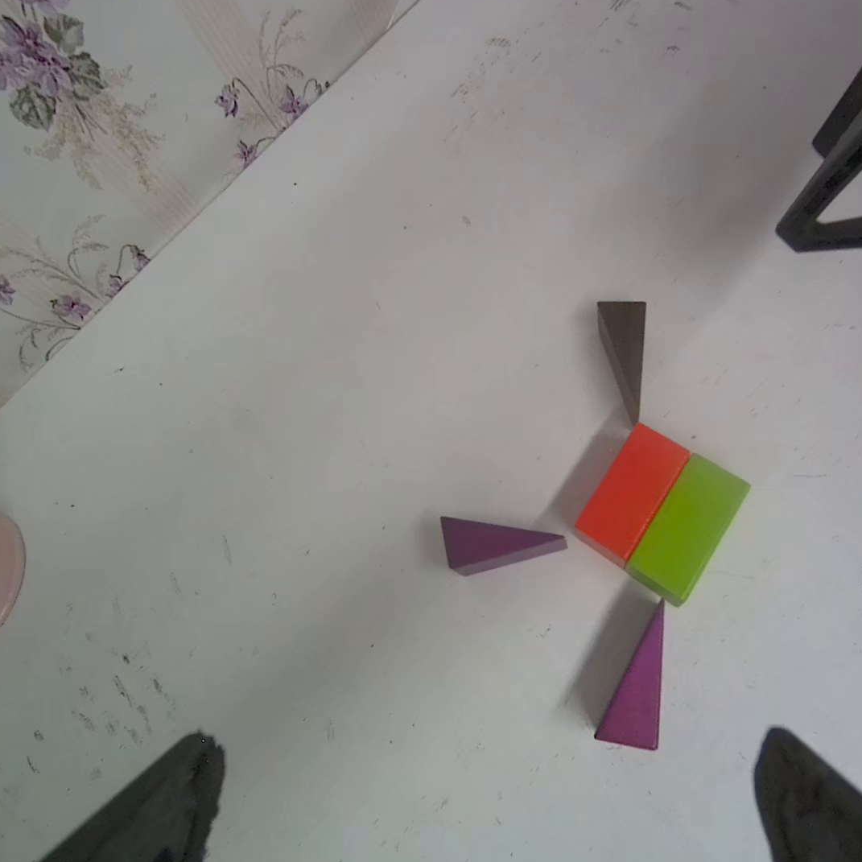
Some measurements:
| the purple wedge at x=637, y=687 lateral offset | Right: 6 cm. |
